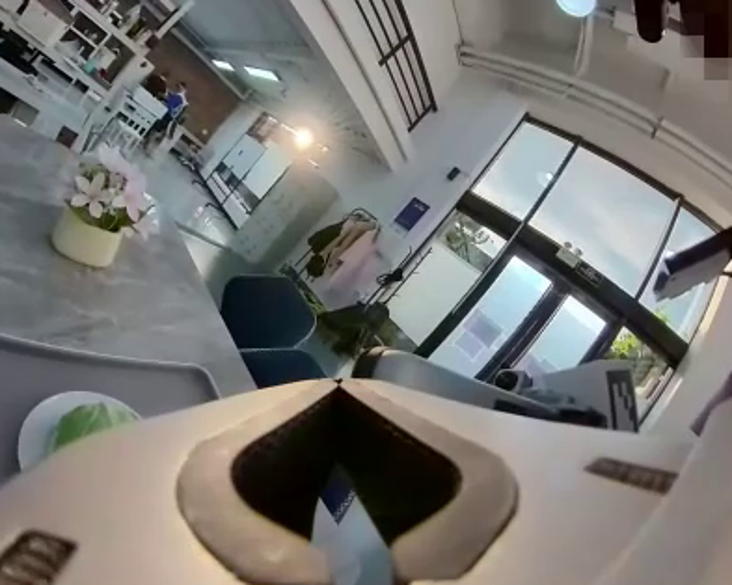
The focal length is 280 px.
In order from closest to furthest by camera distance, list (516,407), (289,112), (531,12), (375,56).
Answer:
(516,407), (375,56), (531,12), (289,112)

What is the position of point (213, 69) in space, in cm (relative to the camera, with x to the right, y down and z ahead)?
(-315.3, -460.1, 423.9)

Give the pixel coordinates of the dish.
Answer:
[36,436]

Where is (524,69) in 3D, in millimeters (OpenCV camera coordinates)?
(2470, -3172, 3156)

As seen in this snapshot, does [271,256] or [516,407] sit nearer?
[516,407]

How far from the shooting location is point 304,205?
13.146ft

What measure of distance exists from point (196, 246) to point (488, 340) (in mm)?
3799

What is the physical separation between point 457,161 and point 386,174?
1.086 meters

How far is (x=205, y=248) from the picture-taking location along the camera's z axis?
326.3 centimetres

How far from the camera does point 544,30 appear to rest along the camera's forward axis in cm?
304.4

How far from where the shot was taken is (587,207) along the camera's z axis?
3.214m

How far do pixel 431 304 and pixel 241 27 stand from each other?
5.093 m

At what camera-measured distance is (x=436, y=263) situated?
3.810m

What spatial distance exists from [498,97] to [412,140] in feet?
5.331

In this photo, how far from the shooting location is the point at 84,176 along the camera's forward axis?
0.287 meters

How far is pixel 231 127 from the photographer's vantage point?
5094 mm

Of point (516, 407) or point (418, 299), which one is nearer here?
point (516, 407)

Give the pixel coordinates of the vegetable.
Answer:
(84, 425)

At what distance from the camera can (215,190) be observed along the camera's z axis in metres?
5.090
